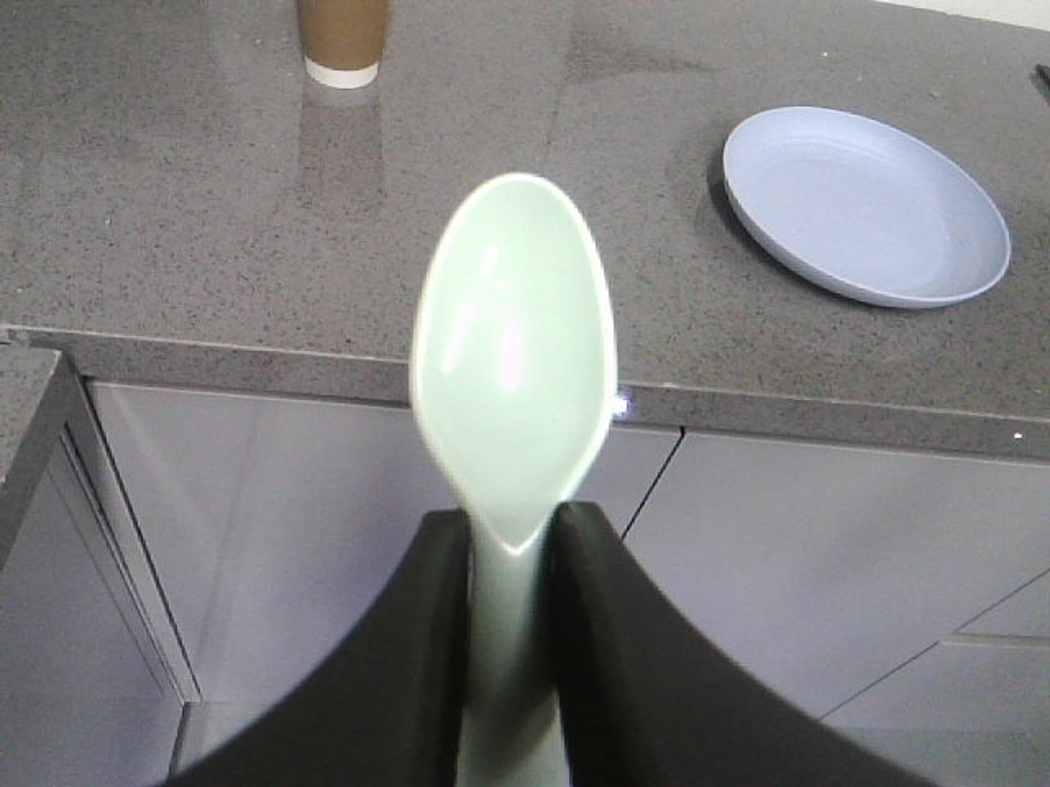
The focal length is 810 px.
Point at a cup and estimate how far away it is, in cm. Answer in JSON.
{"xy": [342, 40], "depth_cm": 63.5}
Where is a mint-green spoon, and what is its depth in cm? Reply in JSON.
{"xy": [512, 351], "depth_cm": 13.4}
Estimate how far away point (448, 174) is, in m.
0.619
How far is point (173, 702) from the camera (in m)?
0.976
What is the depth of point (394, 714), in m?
0.069
